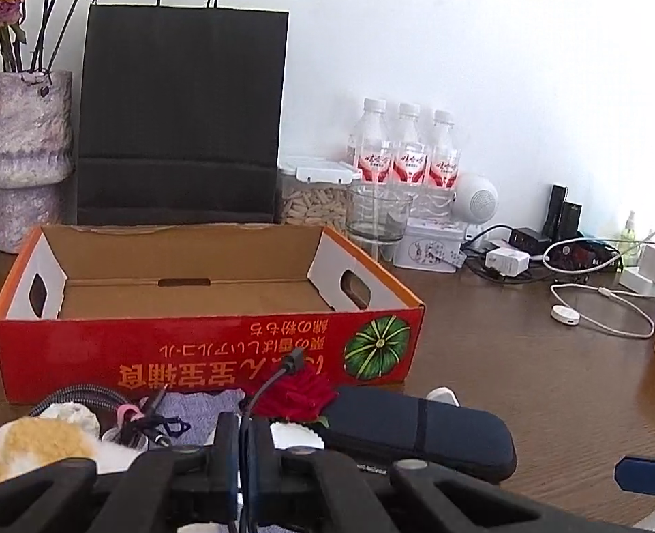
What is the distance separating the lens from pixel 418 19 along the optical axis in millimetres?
745

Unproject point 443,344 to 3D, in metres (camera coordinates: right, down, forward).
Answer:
(0.121, 0.079, 0.513)

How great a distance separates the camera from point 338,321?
1.245 ft

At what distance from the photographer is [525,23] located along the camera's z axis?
0.796 meters

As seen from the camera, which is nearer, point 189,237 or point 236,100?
point 189,237

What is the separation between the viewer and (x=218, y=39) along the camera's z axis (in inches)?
22.75

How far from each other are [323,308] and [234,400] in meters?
0.214

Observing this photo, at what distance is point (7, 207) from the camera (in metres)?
0.565

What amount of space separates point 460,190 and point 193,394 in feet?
1.968

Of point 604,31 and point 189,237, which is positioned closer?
point 189,237

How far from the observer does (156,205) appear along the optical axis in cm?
62.1

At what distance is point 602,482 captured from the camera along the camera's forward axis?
328mm

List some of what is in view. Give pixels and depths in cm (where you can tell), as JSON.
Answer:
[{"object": "open red cardboard box", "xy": [208, 351], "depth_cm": 34.8}, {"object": "black paper bag", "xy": [180, 116], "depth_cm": 59.6}, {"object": "black multi-plug cable", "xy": [292, 364]}]

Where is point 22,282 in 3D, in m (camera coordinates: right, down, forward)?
(-0.248, 0.011, 0.365)

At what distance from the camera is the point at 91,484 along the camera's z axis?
0.081 metres

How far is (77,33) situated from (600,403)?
31.01 inches

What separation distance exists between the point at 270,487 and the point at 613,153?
3.588ft

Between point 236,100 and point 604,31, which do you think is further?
point 604,31
